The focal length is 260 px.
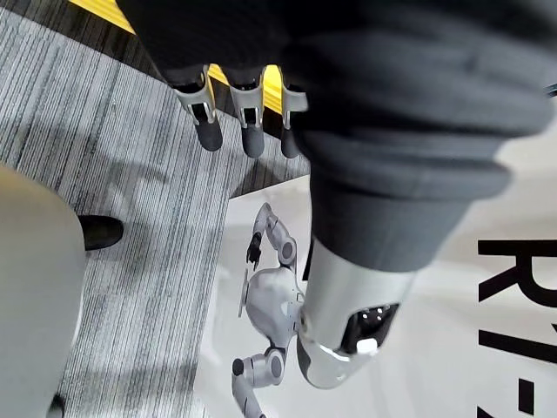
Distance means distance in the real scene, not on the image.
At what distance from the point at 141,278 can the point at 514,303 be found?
0.58 m

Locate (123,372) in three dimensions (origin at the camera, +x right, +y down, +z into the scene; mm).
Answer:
(-320, 304, 513)

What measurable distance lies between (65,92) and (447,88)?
0.70 metres

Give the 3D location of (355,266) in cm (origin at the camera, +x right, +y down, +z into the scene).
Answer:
(2.1, 1.6, 8.2)

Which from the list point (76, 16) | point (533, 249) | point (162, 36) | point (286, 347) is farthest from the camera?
point (76, 16)

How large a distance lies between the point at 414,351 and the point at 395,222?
24.0 cm

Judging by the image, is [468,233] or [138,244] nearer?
[468,233]

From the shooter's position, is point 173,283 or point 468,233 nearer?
point 468,233

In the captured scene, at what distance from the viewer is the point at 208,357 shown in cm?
57.6

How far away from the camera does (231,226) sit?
63.7 cm

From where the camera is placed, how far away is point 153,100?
608mm

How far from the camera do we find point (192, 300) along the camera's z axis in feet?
1.89

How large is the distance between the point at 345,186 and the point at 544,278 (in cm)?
21.9

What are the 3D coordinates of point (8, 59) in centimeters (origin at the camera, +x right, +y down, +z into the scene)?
(-51.4, -28.8, 47.2)

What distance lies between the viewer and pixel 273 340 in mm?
426

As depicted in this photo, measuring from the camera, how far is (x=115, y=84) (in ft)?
1.86

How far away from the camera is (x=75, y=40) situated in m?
0.53

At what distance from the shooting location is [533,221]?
0.20 m

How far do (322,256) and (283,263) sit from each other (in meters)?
0.37

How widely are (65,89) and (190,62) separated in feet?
2.10

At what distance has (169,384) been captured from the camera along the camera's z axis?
1.779 ft

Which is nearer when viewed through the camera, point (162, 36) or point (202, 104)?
point (162, 36)

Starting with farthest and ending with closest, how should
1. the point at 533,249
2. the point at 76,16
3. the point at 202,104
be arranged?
the point at 76,16
the point at 533,249
the point at 202,104
